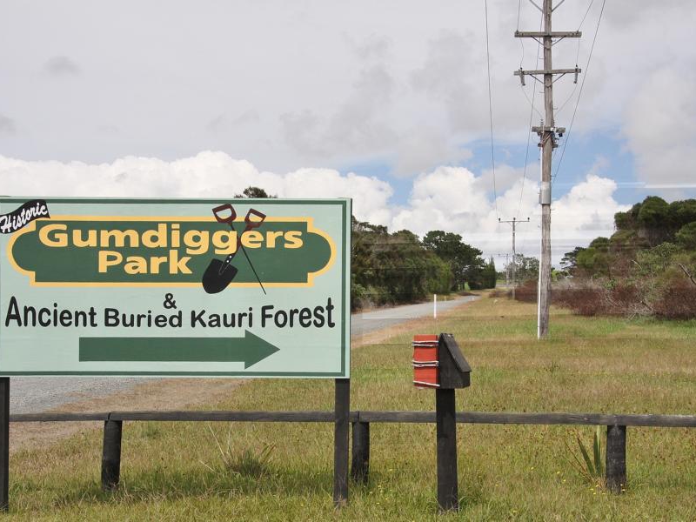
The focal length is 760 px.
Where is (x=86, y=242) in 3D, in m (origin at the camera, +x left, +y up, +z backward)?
(2.01, 0.14, -5.90)

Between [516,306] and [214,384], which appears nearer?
[214,384]

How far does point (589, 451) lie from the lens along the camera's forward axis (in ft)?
25.1

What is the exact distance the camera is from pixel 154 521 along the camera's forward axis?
17.4ft

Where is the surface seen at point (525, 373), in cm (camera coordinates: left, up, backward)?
(-333, -212, -1425)

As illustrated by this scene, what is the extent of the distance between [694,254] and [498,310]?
6.65 meters

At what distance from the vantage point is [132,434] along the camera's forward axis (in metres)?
9.20

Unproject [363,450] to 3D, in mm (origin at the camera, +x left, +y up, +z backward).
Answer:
(-127, -1574, -6342)

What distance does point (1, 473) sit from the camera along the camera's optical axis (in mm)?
5766

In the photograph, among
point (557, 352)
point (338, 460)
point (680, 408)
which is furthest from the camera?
point (557, 352)

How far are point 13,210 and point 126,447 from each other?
346 centimetres

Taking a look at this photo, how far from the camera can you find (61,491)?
20.6ft

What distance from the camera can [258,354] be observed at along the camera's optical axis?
5.75 meters

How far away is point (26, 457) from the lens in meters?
7.99

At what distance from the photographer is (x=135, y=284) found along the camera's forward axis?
231 inches

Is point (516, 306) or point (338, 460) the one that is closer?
point (338, 460)

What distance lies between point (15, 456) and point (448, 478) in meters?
5.01

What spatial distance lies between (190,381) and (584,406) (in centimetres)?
822

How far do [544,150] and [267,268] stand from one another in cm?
1898

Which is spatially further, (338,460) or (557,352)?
(557,352)

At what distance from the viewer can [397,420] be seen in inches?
240

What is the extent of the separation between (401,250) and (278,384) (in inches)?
413

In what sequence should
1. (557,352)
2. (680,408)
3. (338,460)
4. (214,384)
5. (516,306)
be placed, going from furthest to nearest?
(516,306)
(557,352)
(214,384)
(680,408)
(338,460)
